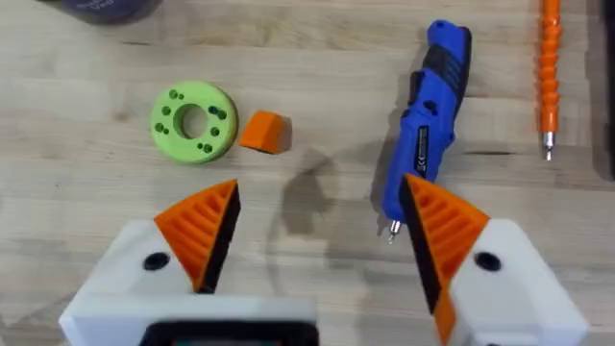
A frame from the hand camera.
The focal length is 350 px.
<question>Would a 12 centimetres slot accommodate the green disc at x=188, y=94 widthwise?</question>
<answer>Yes.</answer>
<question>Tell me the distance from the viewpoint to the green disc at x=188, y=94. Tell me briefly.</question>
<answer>The green disc at x=188, y=94 appears at a camera distance of 37.2 centimetres.</answer>
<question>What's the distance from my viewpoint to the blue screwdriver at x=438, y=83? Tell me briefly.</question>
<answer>The depth of the blue screwdriver at x=438, y=83 is 33.9 centimetres.</answer>
